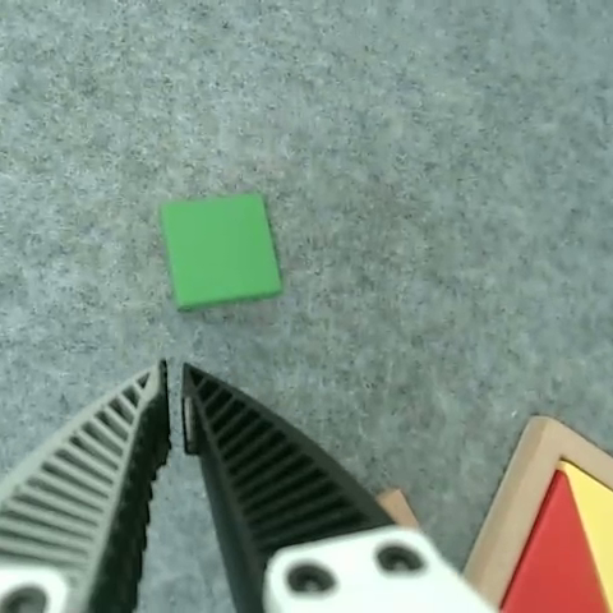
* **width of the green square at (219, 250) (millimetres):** 33
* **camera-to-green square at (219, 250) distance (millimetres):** 175
